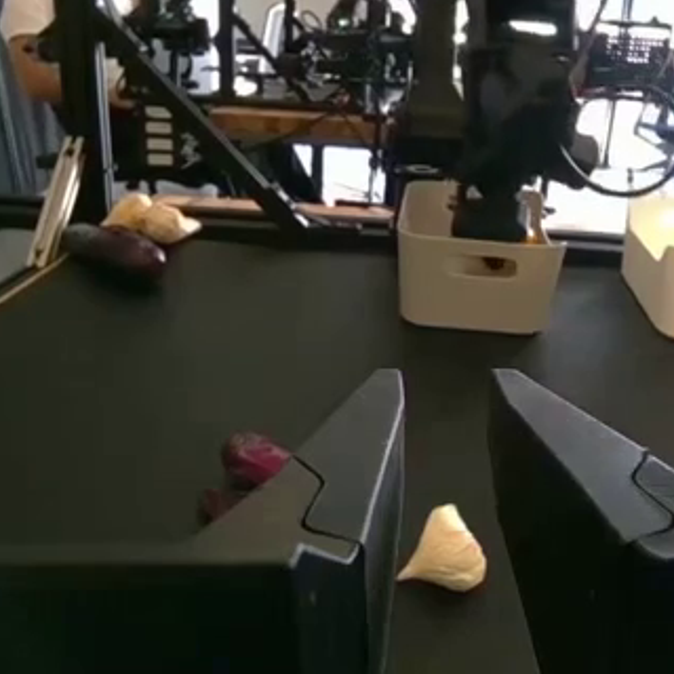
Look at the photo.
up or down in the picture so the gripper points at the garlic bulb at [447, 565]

I'd say down.

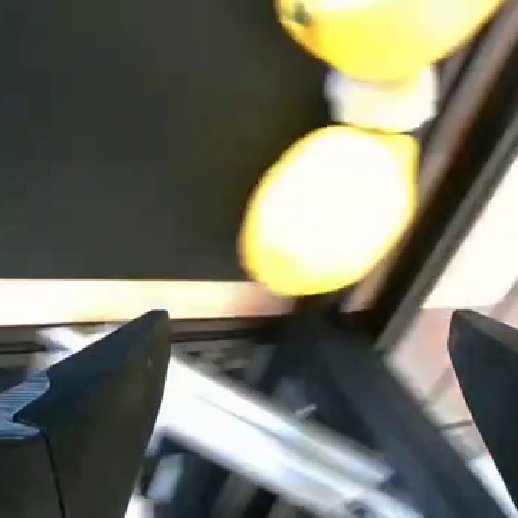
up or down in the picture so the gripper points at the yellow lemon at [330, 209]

I'd say up.

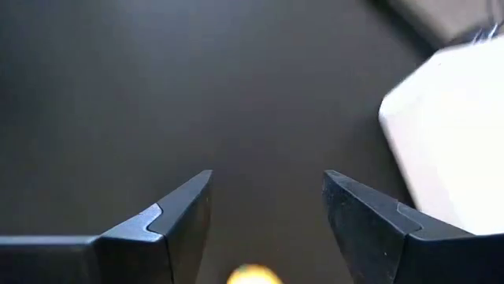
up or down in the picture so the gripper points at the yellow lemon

I'd say down.

